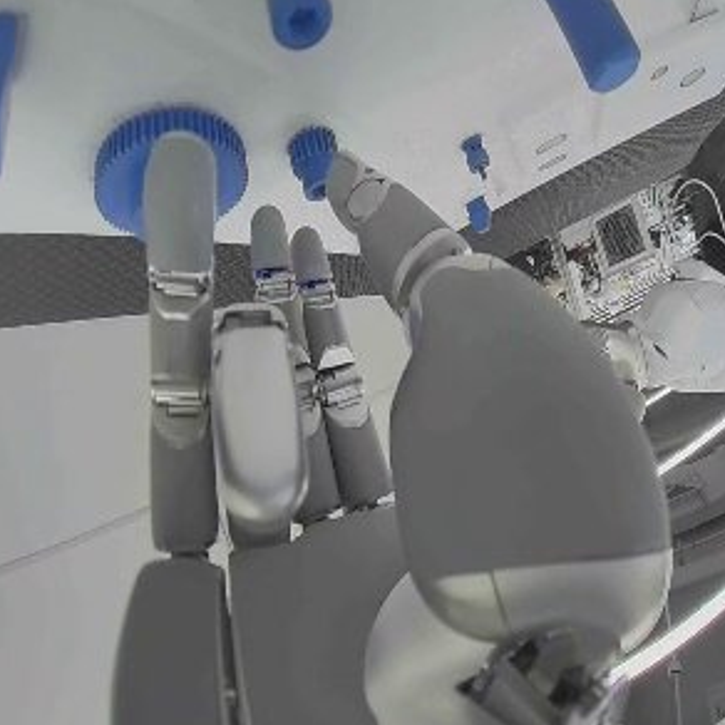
Comparing the spot at pixel column 117, row 214 with the spot at pixel column 619, row 110, the nearer to the camera is the spot at pixel column 117, row 214.
The blue gear at column 125, row 172 sits 93 mm from the camera.
The spot at pixel column 150, row 137 appears at a camera distance of 90 mm.
Seen from the camera, the spot at pixel column 420, row 127 lies at a depth of 152 mm.
The scene depth at the spot at pixel column 500, row 108 is 150 mm.
From the look of it, the spot at pixel column 115, row 289 is 203 mm from the camera.
